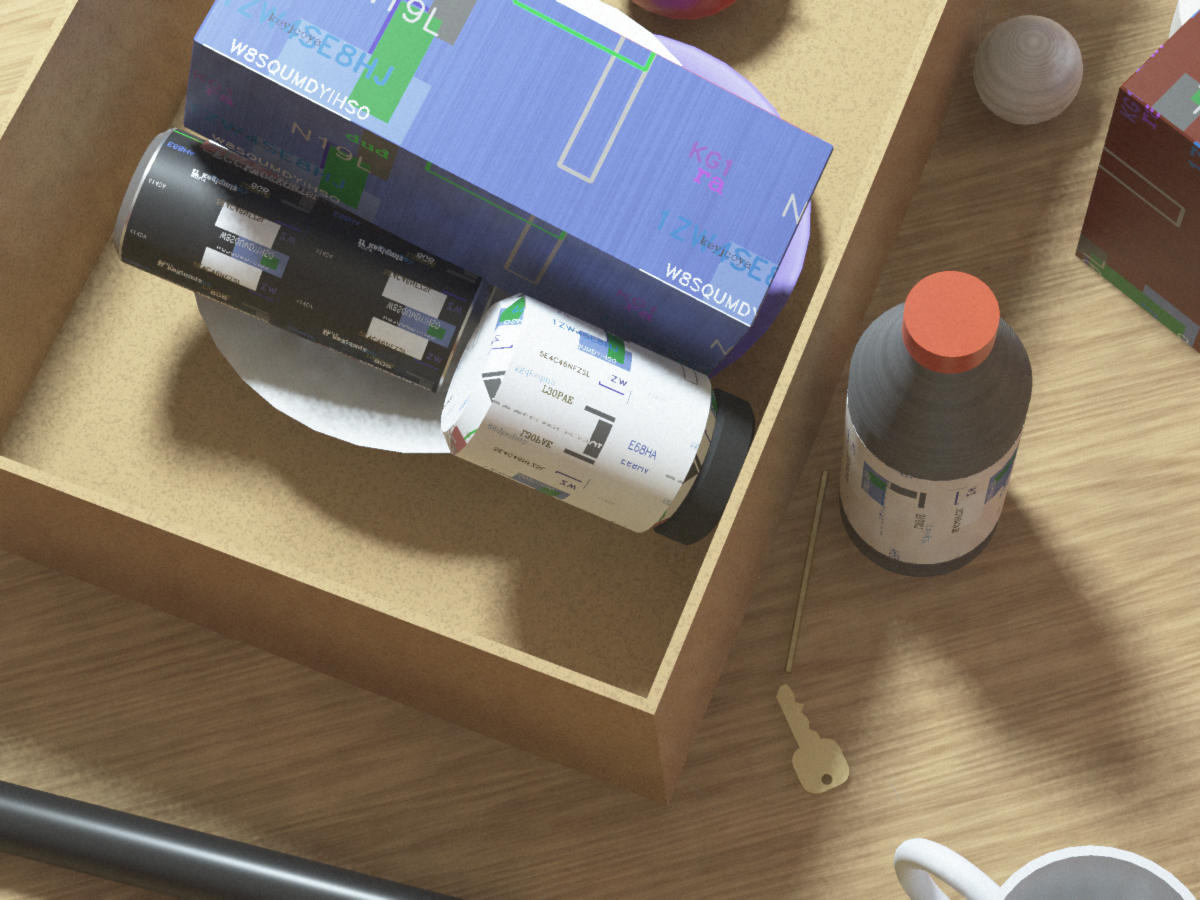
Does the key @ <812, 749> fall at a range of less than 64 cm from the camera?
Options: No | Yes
No
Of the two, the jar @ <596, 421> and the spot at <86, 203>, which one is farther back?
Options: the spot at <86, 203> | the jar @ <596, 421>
the spot at <86, 203>
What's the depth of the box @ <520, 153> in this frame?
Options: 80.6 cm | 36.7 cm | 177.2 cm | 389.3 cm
80.6 cm
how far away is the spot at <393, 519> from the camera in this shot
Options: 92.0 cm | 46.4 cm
92.0 cm
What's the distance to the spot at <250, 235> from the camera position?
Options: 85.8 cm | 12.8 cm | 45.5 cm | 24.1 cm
85.8 cm
